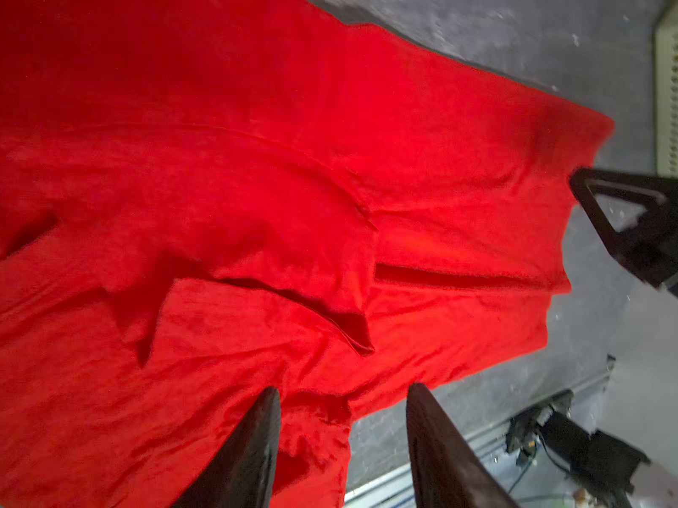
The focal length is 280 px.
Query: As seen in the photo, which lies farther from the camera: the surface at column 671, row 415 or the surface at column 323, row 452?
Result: That's the surface at column 671, row 415.
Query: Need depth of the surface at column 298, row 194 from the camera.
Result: About 205 mm from the camera.
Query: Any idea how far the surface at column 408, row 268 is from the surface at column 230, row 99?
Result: That's roughly 198 mm.
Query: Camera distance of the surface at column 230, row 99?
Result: It's roughly 168 mm from the lens.
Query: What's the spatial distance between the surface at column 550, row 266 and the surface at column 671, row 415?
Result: It comes to 563 mm.
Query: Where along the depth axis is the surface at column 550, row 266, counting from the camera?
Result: Depth: 402 mm.
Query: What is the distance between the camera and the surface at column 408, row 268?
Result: About 277 mm from the camera.
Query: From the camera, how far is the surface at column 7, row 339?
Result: 155 mm or so.
